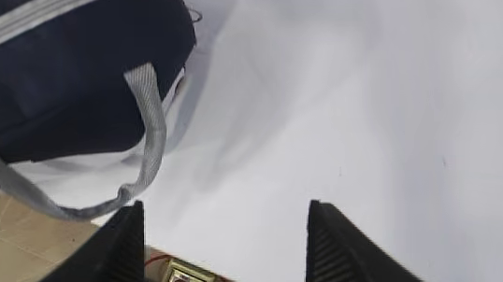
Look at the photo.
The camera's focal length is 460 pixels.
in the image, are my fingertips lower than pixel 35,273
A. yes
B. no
B. no
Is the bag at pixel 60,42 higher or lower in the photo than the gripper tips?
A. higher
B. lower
A. higher
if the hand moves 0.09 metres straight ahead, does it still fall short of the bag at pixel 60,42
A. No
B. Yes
B. Yes
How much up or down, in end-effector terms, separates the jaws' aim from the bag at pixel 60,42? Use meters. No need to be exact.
0.01 metres up
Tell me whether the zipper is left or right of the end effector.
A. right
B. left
B. left
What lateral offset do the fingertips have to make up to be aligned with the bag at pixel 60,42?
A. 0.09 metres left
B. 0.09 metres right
A. 0.09 metres left
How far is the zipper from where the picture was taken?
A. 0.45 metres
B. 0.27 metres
B. 0.27 metres
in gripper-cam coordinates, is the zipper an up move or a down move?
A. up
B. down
A. up
